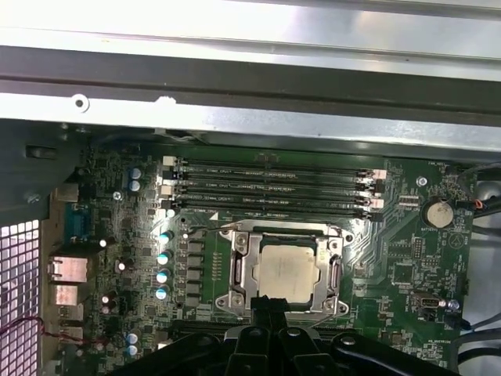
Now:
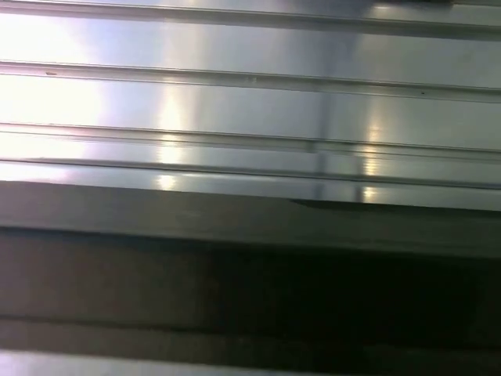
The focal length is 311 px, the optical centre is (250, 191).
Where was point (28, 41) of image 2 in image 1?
[91, 14]
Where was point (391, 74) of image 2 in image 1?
[382, 43]
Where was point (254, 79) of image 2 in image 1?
[274, 47]
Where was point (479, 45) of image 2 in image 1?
[451, 21]
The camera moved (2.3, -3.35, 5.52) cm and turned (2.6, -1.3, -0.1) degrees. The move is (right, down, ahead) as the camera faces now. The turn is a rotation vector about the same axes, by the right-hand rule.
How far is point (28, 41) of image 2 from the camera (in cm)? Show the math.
In image 1: (91, 14)
Lens distortion: small
Corrected for the turn = (91, 14) rotated by (-2.6, 1.3, 0.1) degrees = (104, 34)
Parallax in x = 104 - 28 = 76 px
Pixels from centre = 104 - 250 = -146 px
Depth = (focal length · move right - pixels from centre · move ahead) / parallax = (311 · 2.3 - (-146) · 5.52) / 76 = (715.3 - (-805.92)) / 76 = 1521.22 / 76 = 20.0 cm
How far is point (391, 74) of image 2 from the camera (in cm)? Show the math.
In image 1: (382, 43)
Lens distortion: small
Corrected for the turn = (382, 43) rotated by (-2.6, 1.3, 0.1) degrees = (388, 59)
Parallax in y = 59 - 74 = -15 px
Pixels from centre = 59 - 191 = -132 px
Depth = (focal length · move down - pixels from centre · move ahead) / parallax = (311 · (-3.35) - (-132) · 5.52) / (-15) = (-1041.85 - (-728.64)) / (-15) = -313.21 / (-15) = 20.9 cm
